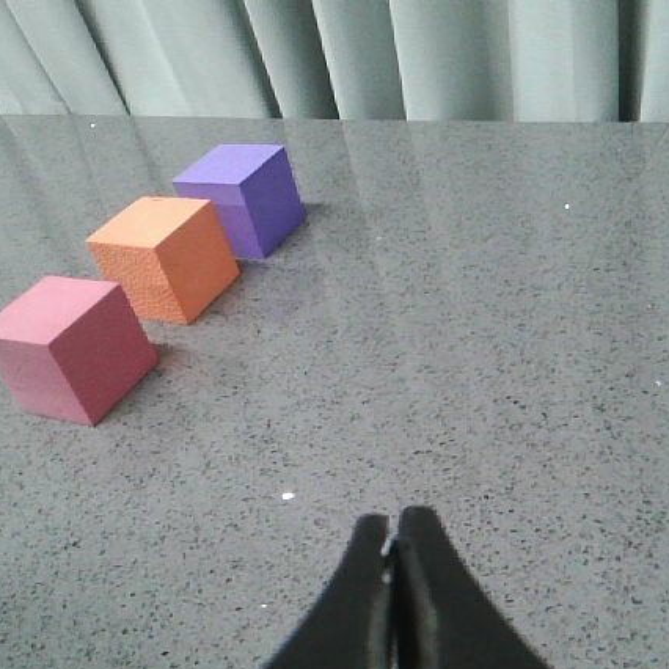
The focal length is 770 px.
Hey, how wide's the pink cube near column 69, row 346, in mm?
around 85 mm

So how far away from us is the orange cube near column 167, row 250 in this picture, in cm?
around 48.1 cm

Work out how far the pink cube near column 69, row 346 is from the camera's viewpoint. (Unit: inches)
around 16.5 in

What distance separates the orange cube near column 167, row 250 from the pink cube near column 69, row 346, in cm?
around 9.3 cm

